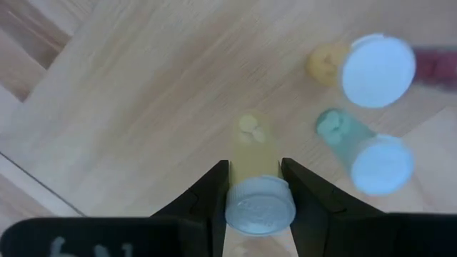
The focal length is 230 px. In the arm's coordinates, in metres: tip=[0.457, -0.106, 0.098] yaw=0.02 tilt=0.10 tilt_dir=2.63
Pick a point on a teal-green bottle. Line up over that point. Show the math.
Teal-green bottle: at (360, 149)
Spot straight below the gripper: (254, 168)
Gap right in the image ≈ 0.045 m
Gap up in the image ≈ 0.012 m
Image right, in the arm's axes = (cos(yaw), sin(yaw)) = (cos(0.02), sin(0.02)) = (1.000, 0.020)
Image up, in the arm's axes = (-sin(yaw), cos(yaw)) = (-0.020, 1.000)
Move = gap right × image right + gap up × image up = 0.045 × (1.000, 0.020) + 0.012 × (-0.020, 1.000) = (0.045, 0.013) m
Target = tip + move = (0.457, -0.106) + (0.045, 0.013) = (0.502, -0.093) m
Distance to move = √(0.045² + 0.013²) = 0.047 m
Lined up to begin with (within 0.02 m)? 0.047 ≥ 0.02, so no
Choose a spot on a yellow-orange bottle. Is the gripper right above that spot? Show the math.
Yellow-orange bottle: at (364, 68)
Spot straight below the gripper: (254, 168)
Gap right in the image ≈ 0.039 m
Gap up in the image ≈ 0.046 m
Image right, in the arm's axes = (cos(yaw), sin(yaw)) = (cos(0.02), sin(0.02)) = (1.000, 0.020)
Image up, in the arm's axes = (-sin(yaw), cos(yaw)) = (-0.020, 1.000)
Move = gap right × image right + gap up × image up = 0.039 × (1.000, 0.020) + 0.046 × (-0.020, 1.000) = (0.038, 0.047) m
Target = tip + move = (0.457, -0.106) + (0.038, 0.047) = (0.495, -0.059) m
Distance to move = √(0.038² + 0.047²) = 0.060 m
Lined up (within 0.02 m)? 0.060 ≥ 0.02, so no
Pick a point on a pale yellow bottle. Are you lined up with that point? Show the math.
Pale yellow bottle: at (258, 178)
Spot straight below the gripper: (254, 168)
Gap right in the image ≈ 0.001 m
Gap up in the image ≈ 0.008 m (as if seen from straight overhead; perspective puts the point's pixel below the landing spot)
Image right, in the arm's axes = (cos(yaw), sin(yaw)) = (cos(0.02), sin(0.02)) = (1.000, 0.020)
Image up, in the arm's axes = (-sin(yaw), cos(yaw)) = (-0.020, 1.000)
Move = gap right × image right + gap up × image up = 0.001 × (1.000, 0.020) + 0.008 × (-0.020, 1.000) = (0.001, 0.008) m
Target = tip + move = (0.457, -0.106) + (0.001, 0.008) = (0.458, -0.098) m
Distance to move = √(0.001² + 0.008²) = 0.008 m
Lined up (within 0.02 m)? 0.008 < 0.02, so yes
